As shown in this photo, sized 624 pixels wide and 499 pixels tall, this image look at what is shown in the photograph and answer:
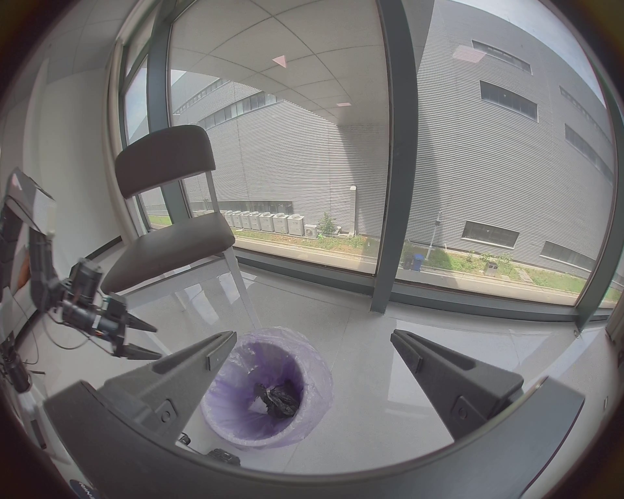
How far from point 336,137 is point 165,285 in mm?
658

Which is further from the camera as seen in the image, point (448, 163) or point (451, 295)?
point (451, 295)

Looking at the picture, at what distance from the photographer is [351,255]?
719 mm

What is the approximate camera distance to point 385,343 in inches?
20.22

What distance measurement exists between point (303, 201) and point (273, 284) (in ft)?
1.427

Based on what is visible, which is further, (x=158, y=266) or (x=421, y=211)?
(x=421, y=211)

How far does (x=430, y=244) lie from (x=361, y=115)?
0.504 m

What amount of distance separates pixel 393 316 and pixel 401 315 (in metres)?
0.035

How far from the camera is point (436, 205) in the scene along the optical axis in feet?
1.521

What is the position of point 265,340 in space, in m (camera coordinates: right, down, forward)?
(-0.099, 0.198, 0.340)

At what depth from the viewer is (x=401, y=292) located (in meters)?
0.620

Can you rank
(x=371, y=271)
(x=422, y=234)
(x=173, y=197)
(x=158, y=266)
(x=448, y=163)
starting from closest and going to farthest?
(x=158, y=266)
(x=448, y=163)
(x=422, y=234)
(x=371, y=271)
(x=173, y=197)

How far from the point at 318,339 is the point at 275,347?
28.0cm

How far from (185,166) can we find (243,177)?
0.319m

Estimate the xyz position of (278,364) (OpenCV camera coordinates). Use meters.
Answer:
(-0.072, 0.250, 0.328)

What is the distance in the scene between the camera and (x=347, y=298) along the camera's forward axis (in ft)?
2.336

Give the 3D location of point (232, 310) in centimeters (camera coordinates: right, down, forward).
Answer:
(-35.8, 27.2, 71.2)

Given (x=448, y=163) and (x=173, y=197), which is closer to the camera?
(x=448, y=163)

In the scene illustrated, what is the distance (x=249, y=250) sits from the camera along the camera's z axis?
1015 mm

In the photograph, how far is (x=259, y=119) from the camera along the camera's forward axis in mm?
585

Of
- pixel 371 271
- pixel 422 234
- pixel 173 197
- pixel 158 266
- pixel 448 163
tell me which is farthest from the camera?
pixel 173 197

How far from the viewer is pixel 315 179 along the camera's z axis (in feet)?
2.050

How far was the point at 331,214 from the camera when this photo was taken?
670 mm
